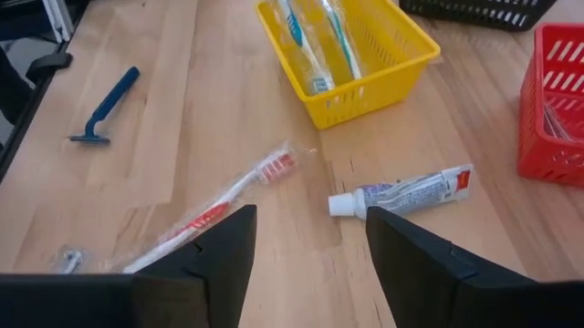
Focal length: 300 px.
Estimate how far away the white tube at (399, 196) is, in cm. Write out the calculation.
Physical size ≈ 9.9 cm
Endpoints: (329, 212), (469, 182)
Size in pixels = √((469 − 329)² + (212 − 182)²) = 143 px
Distance = focal length × physical size ÷ size in pixels = 300 × 9.9 ÷ 143 = 20.8 cm
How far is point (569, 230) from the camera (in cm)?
19.5
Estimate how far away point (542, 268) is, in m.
0.187
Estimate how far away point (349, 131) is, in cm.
26.6
